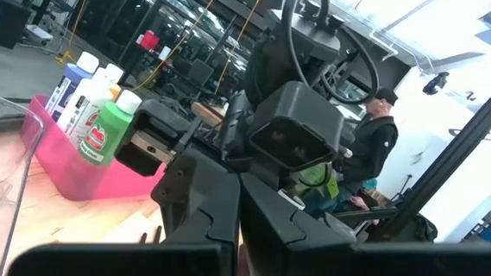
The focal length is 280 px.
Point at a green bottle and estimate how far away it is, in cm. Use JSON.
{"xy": [108, 128], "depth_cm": 36.8}
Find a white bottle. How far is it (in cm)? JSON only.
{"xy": [92, 95], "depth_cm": 39.1}
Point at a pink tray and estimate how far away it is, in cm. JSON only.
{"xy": [85, 181], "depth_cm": 37.1}
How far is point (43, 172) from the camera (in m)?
0.396
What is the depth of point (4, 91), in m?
2.475
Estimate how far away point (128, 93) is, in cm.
38.6
